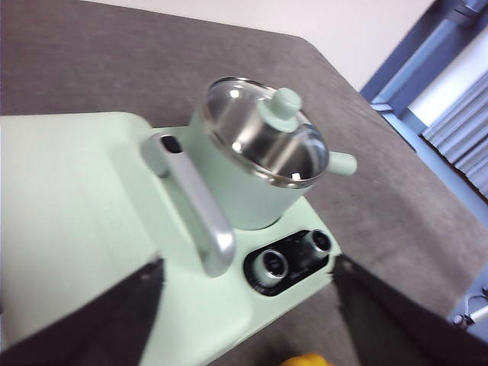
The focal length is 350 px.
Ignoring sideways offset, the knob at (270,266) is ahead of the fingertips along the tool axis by 19 cm.
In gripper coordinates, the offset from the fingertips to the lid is 1 cm to the right, 0 cm up and 25 cm forward.
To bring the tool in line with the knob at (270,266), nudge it right.
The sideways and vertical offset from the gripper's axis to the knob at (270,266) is 2 cm to the right and 13 cm down.
